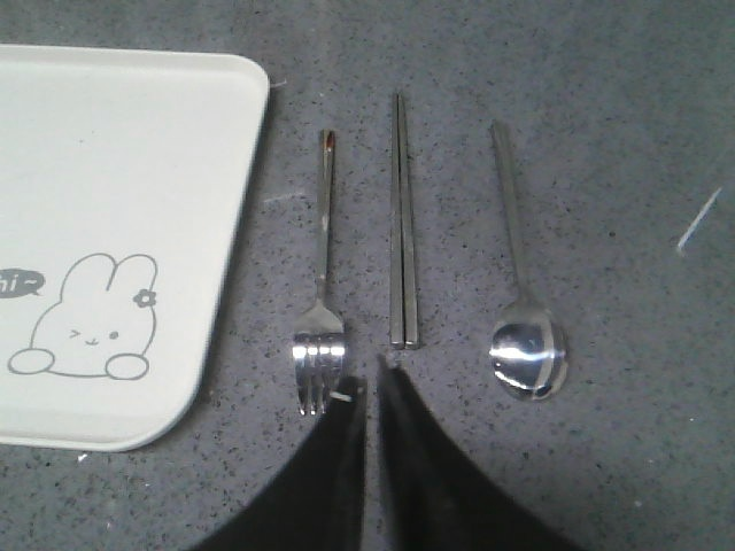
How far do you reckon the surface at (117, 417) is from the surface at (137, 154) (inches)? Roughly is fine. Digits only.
7
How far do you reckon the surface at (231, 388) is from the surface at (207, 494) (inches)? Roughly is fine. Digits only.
2
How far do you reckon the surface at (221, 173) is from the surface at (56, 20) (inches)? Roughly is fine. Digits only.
9
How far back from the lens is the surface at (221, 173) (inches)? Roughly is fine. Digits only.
13
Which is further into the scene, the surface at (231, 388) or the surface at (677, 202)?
surface at (677, 202)
